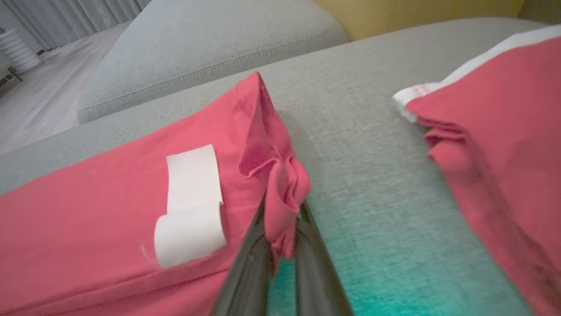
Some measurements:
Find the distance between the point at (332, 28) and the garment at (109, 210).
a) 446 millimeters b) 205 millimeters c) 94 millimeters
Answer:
a) 446 millimeters
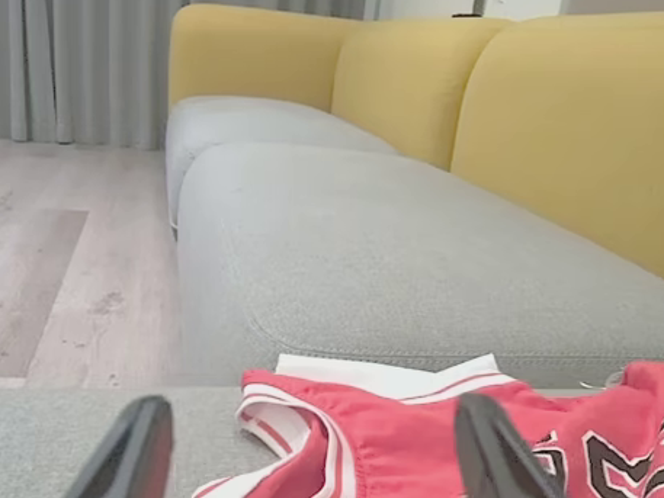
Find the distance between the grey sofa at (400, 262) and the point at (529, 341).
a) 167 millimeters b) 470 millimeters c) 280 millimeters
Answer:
a) 167 millimeters
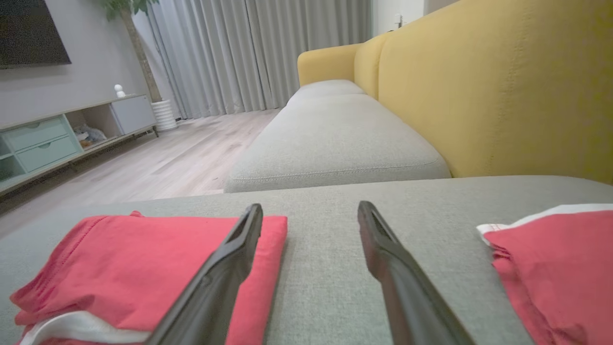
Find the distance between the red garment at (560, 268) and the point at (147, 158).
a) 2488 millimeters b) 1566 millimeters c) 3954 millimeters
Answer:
a) 2488 millimeters
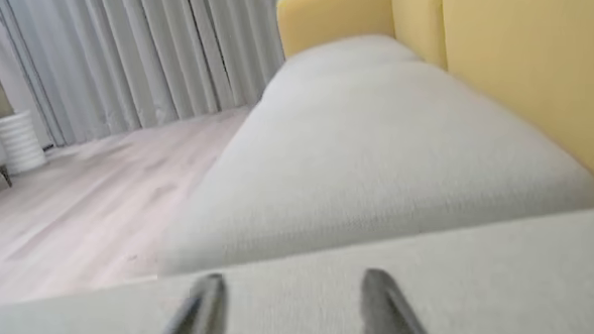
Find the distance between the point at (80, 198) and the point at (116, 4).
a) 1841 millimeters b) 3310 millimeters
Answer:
a) 1841 millimeters
